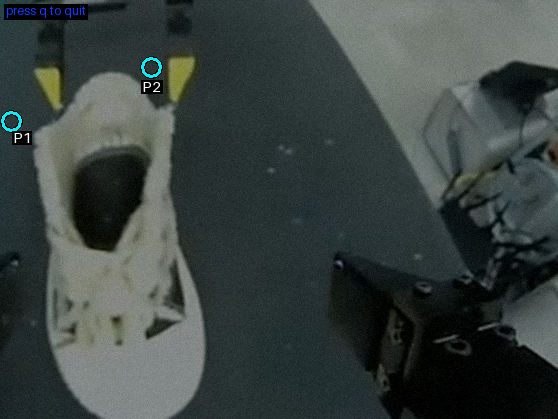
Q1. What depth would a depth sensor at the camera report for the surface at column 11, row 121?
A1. 34.3cm

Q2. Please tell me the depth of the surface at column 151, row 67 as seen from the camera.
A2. 39.3cm

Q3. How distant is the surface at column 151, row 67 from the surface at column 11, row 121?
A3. 15.3cm

